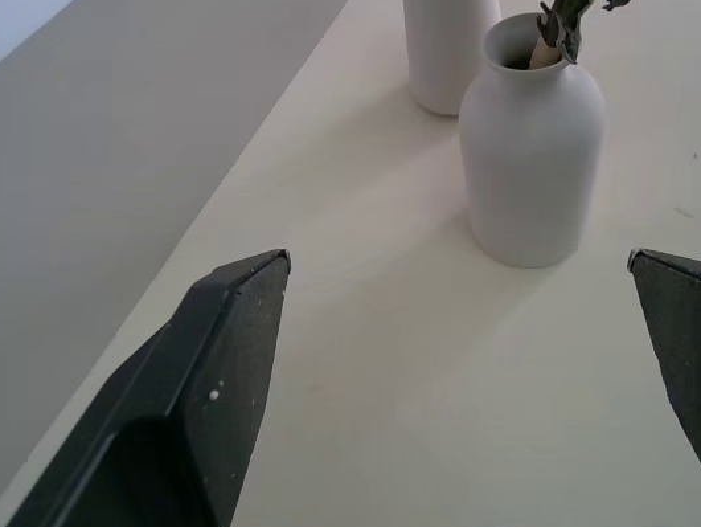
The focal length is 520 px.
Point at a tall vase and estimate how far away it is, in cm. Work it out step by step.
Pixel: (451, 7)
Endpoints: (405, 15), (497, 7)
Size in pixels = sqrt((497 - 405)**2 + (15 - 7)**2) = 92 px
True size ~ 6.5 cm
Distance = focal length * true size / size in pixels = 520 * 6.5 / 92 = 36.7 cm
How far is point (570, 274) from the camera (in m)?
0.322
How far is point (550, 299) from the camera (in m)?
0.314
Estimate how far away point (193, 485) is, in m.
0.064
